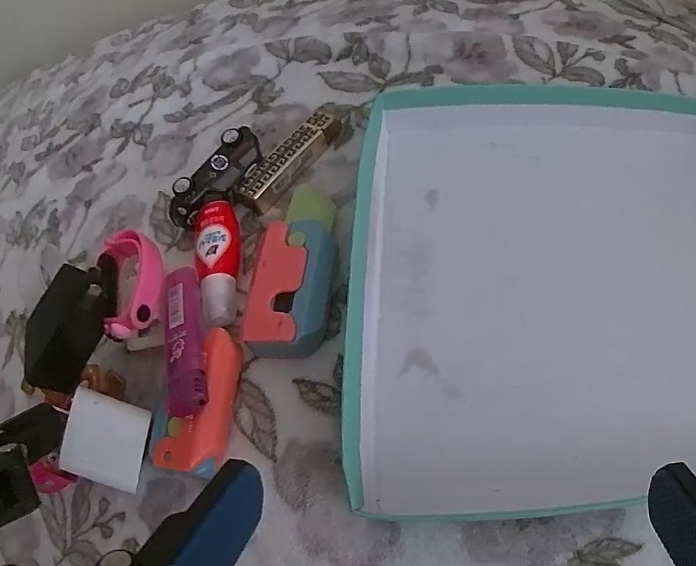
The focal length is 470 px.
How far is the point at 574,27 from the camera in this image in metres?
0.329

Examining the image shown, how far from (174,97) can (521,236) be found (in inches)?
13.19

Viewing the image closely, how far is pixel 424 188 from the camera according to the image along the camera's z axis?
0.838 ft

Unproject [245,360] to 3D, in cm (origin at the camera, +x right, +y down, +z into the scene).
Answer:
(-5.2, 3.8, 23.0)

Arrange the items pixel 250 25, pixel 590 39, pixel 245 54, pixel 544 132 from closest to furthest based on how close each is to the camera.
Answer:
pixel 544 132
pixel 590 39
pixel 245 54
pixel 250 25

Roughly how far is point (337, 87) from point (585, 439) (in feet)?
0.952

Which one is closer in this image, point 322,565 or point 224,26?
point 322,565

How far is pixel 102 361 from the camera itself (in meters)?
0.254

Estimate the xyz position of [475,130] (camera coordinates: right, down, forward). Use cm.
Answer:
(7.5, -9.6, 27.1)

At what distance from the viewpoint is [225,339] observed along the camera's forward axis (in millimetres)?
217

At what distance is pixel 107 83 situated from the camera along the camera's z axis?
467mm

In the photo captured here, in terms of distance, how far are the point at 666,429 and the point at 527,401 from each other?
0.213 ft

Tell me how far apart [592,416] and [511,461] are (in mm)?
41

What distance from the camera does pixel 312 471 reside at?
0.632ft

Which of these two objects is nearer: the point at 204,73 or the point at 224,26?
the point at 204,73

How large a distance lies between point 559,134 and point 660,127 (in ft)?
0.239

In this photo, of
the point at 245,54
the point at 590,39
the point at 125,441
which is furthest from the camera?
the point at 245,54

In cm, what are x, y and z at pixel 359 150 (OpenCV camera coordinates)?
(0.5, -8.4, 28.9)

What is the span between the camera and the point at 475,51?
1.042 ft

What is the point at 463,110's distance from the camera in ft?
0.872

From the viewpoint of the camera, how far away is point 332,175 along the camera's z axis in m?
0.283

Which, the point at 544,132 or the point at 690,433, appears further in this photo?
the point at 544,132

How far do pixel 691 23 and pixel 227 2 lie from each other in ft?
1.727
